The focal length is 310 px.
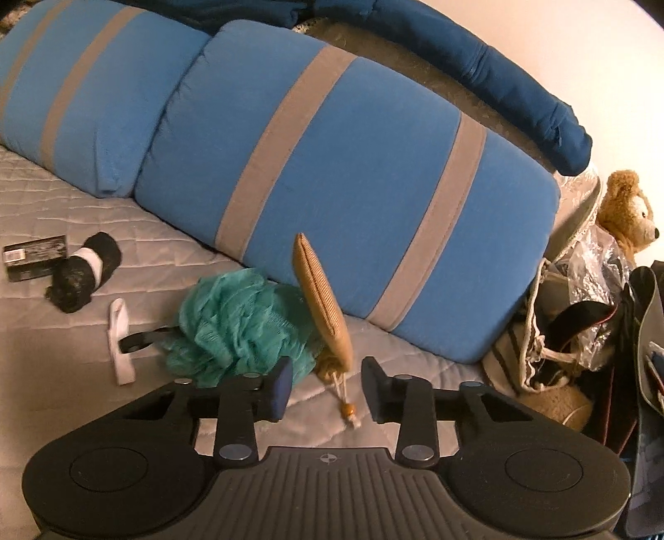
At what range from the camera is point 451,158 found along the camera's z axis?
1.142ft

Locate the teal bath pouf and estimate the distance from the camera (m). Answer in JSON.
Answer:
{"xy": [237, 328], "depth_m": 0.207}

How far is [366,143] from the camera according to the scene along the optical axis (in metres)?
0.343

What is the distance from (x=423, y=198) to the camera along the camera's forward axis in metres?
0.356

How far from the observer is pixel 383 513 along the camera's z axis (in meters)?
0.041

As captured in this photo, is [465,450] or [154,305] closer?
[465,450]

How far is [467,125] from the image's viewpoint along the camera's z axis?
352mm

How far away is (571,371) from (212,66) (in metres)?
0.667

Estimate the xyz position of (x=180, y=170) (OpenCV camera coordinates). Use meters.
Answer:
(-0.194, -0.156, 0.358)

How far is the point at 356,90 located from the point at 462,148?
0.154 metres

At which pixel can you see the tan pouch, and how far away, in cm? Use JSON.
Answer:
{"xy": [322, 303], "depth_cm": 20.4}

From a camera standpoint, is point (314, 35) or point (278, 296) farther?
point (314, 35)

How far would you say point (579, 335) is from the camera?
1.075ft

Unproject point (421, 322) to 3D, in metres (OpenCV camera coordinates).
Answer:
(0.126, 0.046, 0.404)

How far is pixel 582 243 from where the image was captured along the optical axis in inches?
14.72

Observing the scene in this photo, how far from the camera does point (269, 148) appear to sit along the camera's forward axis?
343 mm

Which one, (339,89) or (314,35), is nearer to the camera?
(339,89)

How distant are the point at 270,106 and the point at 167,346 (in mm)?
297

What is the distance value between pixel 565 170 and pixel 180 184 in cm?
63.4
